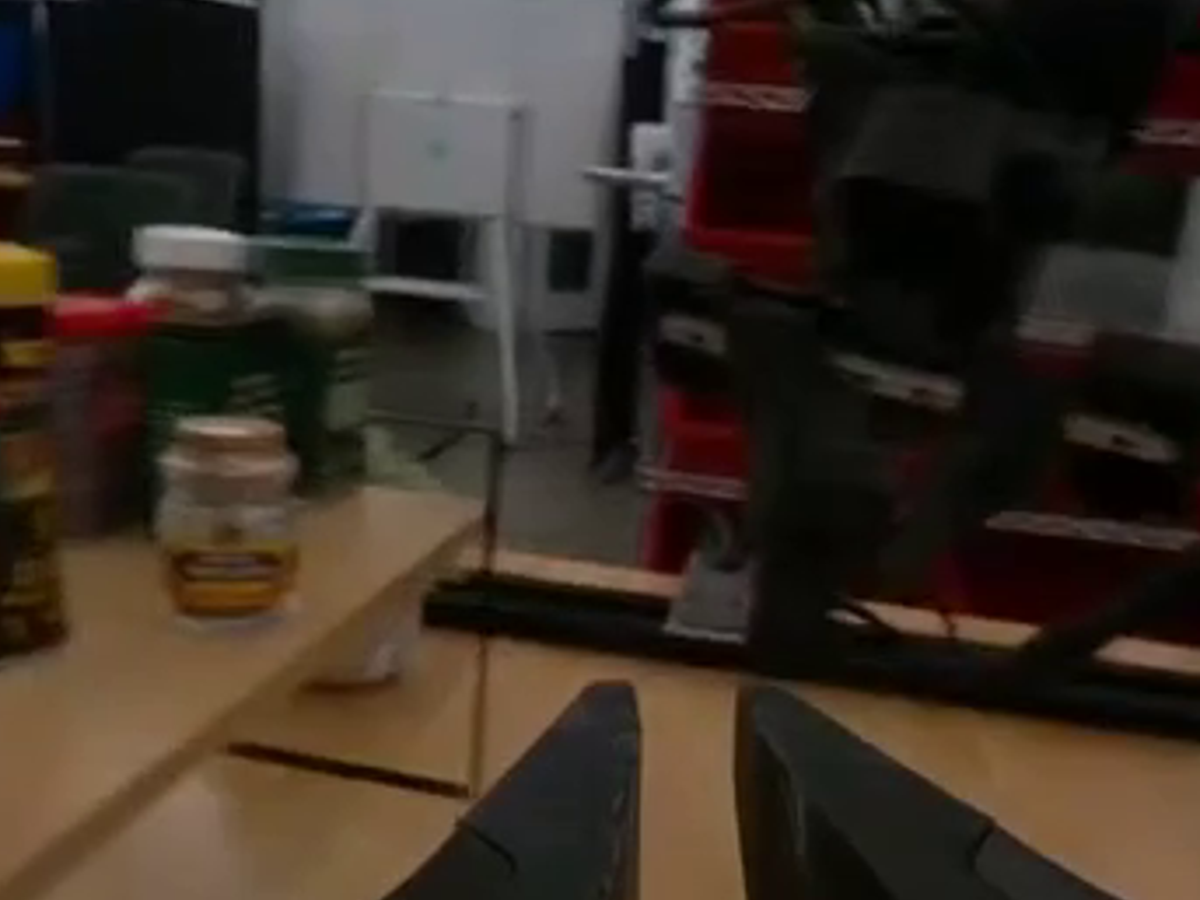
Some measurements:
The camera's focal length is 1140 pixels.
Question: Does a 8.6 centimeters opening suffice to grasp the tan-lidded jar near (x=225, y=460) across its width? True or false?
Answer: true

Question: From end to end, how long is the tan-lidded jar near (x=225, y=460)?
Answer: approximately 5.9 centimeters

